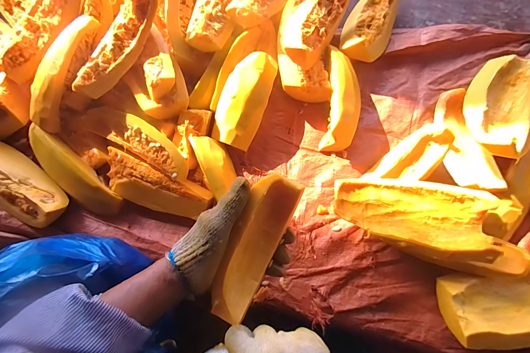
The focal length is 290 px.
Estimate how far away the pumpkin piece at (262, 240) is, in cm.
34.2
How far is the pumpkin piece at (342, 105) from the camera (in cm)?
43.3
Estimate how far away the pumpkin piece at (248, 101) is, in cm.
44.7
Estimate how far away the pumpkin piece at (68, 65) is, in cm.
44.5
